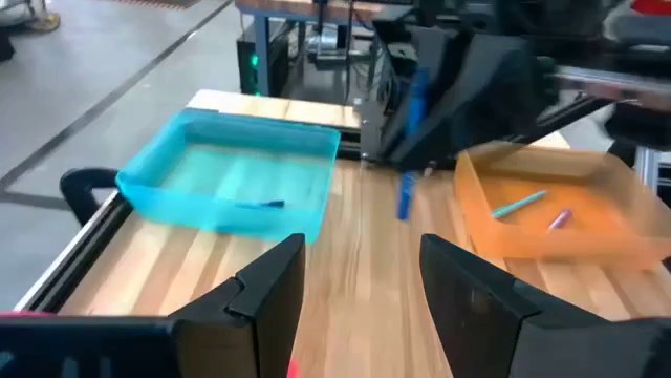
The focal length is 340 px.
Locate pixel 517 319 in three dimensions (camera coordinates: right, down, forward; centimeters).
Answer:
(3.2, 2.3, 6.0)

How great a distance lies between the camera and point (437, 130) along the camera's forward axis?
17.7 cm

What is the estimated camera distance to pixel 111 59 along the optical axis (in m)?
2.952

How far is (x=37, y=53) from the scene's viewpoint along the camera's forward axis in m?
2.922

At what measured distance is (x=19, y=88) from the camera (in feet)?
8.062

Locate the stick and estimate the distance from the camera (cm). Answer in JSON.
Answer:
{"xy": [416, 100], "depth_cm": 18.9}

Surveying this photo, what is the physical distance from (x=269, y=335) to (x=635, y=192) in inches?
24.10

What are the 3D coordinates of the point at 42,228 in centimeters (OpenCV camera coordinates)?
(-136.2, 16.6, 155.0)

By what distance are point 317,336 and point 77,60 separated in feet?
11.798

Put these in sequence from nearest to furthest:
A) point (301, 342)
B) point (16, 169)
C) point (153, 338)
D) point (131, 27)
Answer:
point (153, 338)
point (301, 342)
point (16, 169)
point (131, 27)

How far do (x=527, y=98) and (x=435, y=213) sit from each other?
346 mm

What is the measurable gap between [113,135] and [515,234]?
7.870 ft

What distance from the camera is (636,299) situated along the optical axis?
0.417 m

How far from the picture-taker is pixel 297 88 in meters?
2.424

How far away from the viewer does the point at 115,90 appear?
8.341 feet

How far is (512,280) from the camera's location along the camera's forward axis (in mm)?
74

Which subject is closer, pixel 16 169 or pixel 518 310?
pixel 518 310

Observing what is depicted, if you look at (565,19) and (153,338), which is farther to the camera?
(565,19)
